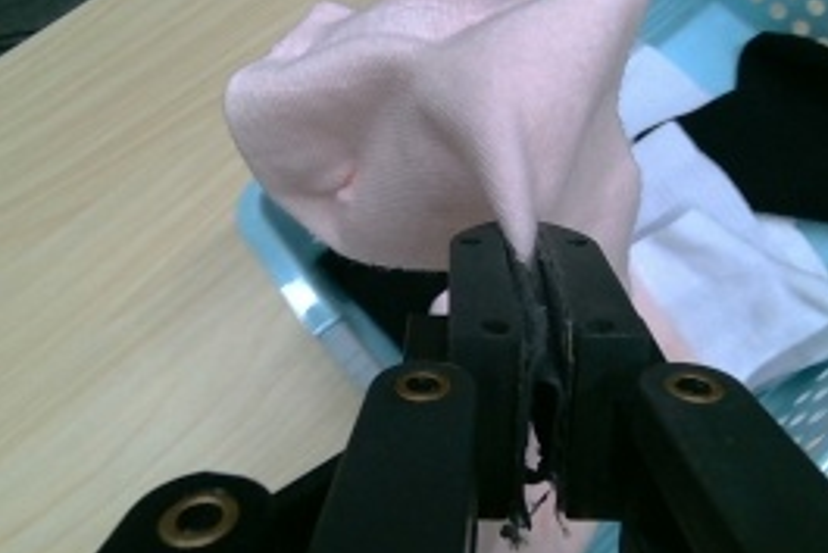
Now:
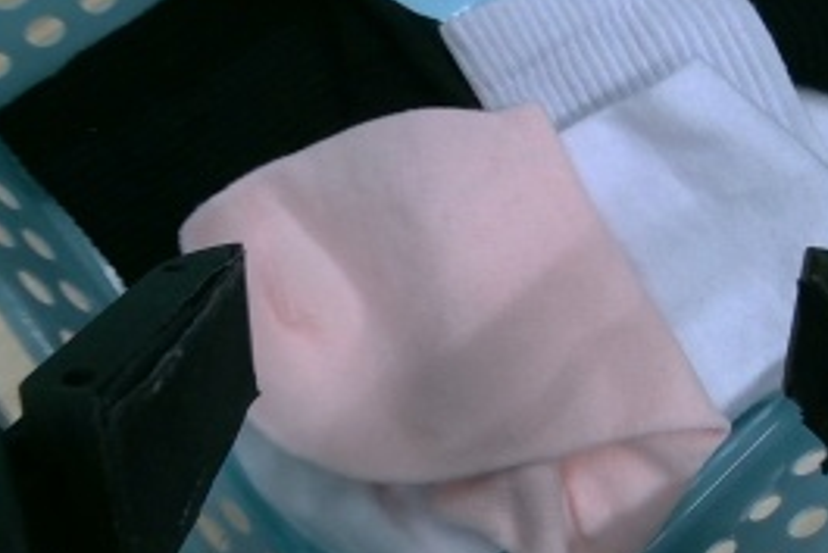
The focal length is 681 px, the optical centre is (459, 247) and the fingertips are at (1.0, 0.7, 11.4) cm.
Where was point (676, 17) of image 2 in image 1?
[682, 182]
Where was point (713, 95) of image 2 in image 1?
[702, 226]
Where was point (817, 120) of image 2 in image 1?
[770, 233]
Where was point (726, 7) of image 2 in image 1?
[709, 176]
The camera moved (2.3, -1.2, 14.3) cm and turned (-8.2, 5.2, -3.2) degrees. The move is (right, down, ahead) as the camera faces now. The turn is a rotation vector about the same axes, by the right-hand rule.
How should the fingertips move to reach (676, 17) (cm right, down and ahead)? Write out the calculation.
Same point in image 1: (682, 182)
Lens distortion: small
Without the rotation = (682, 182) rotated by (8.2, -5.2, 3.2) degrees = (625, 96)
Disparity in y = 96 - 17 = 79 px
Pixels from centre = 96 - 247 = -151 px
Depth = (focal length × move down - pixels from centre × move ahead) / disparity = (681 × (-1.2) - (-151) × 14.3) / 79 = (-817.2 - (-2159.3)) / 79 = 1342.1 / 79 = 17.0 cm
Right of the camera = (x - centre x) × depth / focal length = (676 - 459) × 17.0 / 681 = 5.4 cm
Down from the camera = (y - centre y) × depth / focal length = (17 - 247) × 17.0 / 681 = -5.7 cm
Offset = (right, down, depth) - fingertips = (5.4, -5.7, 17.0) - (1.0, 0.7, 11.4) = (4.4, -6.4, 5.6) cm
Would closing now pinch that exact spot? no
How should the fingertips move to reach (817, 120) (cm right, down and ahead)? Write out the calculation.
Same point in image 1: (770, 233)
Lens distortion: small
Without the rotation = (770, 233) rotated by (8.2, -5.2, 3.2) degrees = (704, 152)
Disparity in x = 704 - 817 = -113 px
Pixels from centre = 704 - 459 = 245 px
Depth = (focal length × move right - pixels from centre × move ahead) / disparity = (681 × 2.3 - 245 × 14.3) / (-113) = (1566.3 - 3503.5) / (-113) = -1937.2 / (-113) = 17.1 cm
Right of the camera = (x - centre x) × depth / focal length = (817 - 459) × 17.1 / 681 = 9.0 cm
Down from the camera = (y - centre y) × depth / focal length = (120 - 247) × 17.1 / 681 = -3.2 cm
Offset = (right, down, depth) - fingertips = (9.0, -3.2, 17.1) - (1.0, 0.7, 11.4) = (8.0, -3.9, 5.7) cm
Would closing now pinch that exact spot? no
